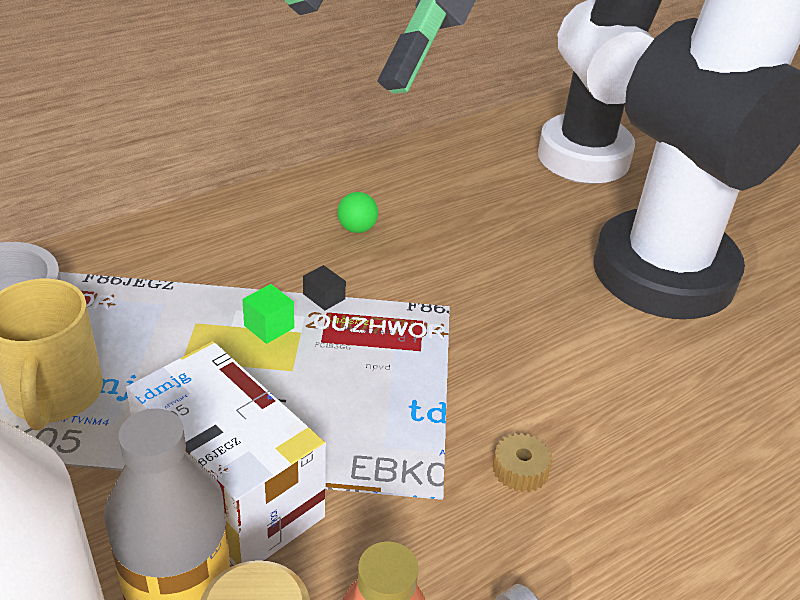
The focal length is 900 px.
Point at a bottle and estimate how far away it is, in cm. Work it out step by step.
Location: (164, 513)
Edges: (104, 511), (222, 498)
Apparent size = √((222 - 104)² + (511 - 498)²) = 119 px
Physical size ≈ 5.8 cm
Distance = focal length × physical size / apparent size = 900 × 5.8 / 119 = 43.9 cm
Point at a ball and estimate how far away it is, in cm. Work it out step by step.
Location: (357, 212)
Edges: (337, 212), (377, 212)
Apparent size = 377 - 337 = 40 px
Physical size ≈ 3.8 cm
Distance = focal length × physical size / apparent size = 900 × 3.8 / 40 = 85.5 cm
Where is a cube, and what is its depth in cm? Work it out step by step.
Location: (268, 313)
Edges: (256, 291), (281, 335)
Apparent size = √((281 - 256)² + (335 - 291)²) = 51 px
Physical size ≈ 4.3 cm
Distance = focal length × physical size / apparent size = 900 × 4.3 / 51 = 75.9 cm
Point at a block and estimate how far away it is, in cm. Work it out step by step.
Location: (324, 287)
Edges: (306, 274), (341, 300)
Apparent size = √((341 - 306)² + (300 - 274)²) = 44 px
Physical size ≈ 3.8 cm
Distance = focal length × physical size / apparent size = 900 × 3.8 / 44 = 77.7 cm
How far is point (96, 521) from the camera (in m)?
0.608
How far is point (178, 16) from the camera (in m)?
3.179
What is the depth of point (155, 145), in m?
2.518
